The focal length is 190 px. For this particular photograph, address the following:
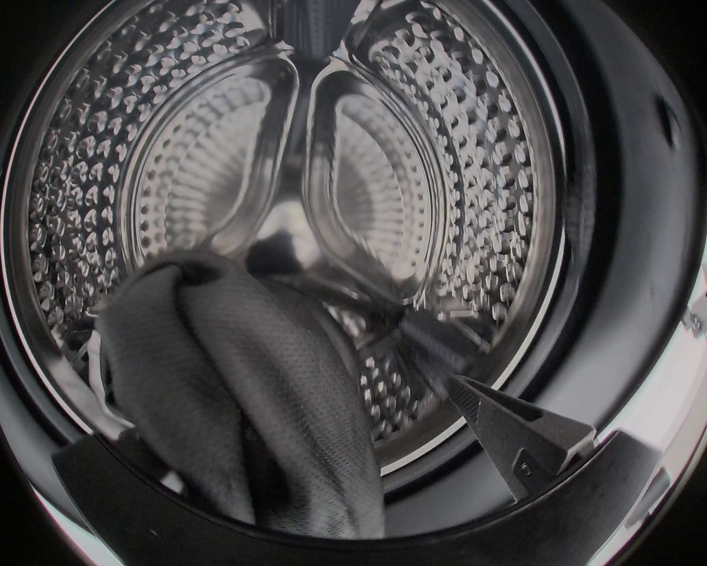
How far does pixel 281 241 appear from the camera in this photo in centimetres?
22.0

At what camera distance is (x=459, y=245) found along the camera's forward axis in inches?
10.80

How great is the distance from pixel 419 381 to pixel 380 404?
72mm

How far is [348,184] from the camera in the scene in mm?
237

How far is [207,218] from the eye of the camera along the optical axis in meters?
0.194

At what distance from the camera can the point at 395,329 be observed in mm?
362

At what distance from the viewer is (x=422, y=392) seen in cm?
25.2

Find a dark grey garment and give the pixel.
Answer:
[243,398]

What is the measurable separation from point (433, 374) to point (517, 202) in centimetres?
25.1

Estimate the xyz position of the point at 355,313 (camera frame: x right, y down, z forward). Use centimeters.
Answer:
(0.6, 5.2, 32.4)

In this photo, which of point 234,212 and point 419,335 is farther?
point 419,335

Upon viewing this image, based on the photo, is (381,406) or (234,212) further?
(381,406)

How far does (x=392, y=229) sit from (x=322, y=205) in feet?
0.390

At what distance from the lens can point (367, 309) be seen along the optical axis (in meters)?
0.327

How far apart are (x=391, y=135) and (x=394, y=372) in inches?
15.05

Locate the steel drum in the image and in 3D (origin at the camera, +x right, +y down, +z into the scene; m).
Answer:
(442,147), at (0.132, -0.196, 0.227)

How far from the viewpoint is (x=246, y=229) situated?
8.03 inches

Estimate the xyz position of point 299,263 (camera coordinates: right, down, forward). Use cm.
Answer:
(-6.6, -2.4, 23.4)
